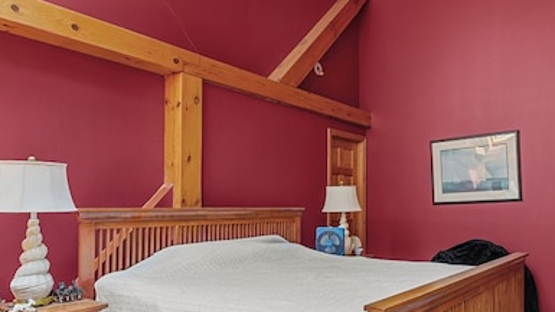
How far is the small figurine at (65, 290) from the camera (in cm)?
233.0
